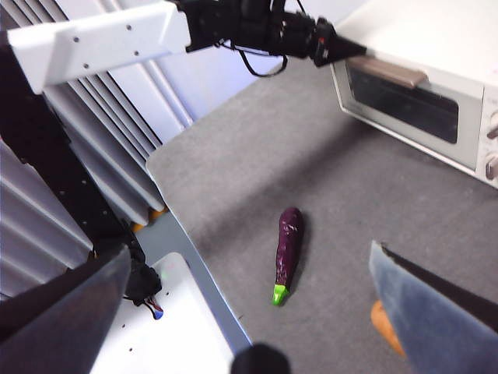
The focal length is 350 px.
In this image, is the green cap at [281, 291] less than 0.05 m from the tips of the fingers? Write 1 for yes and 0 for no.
1
